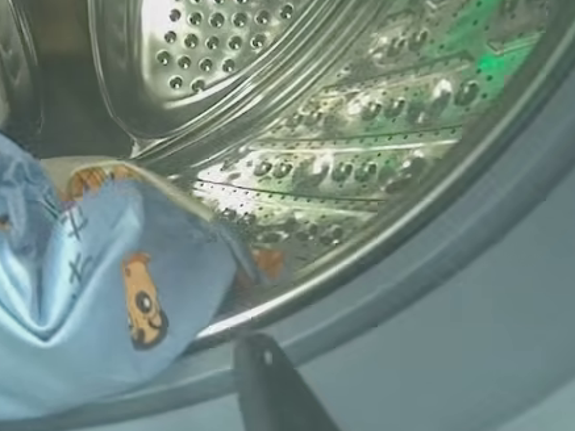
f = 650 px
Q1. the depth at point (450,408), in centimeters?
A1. 16

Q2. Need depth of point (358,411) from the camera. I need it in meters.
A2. 0.17

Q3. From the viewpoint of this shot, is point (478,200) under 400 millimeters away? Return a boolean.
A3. true

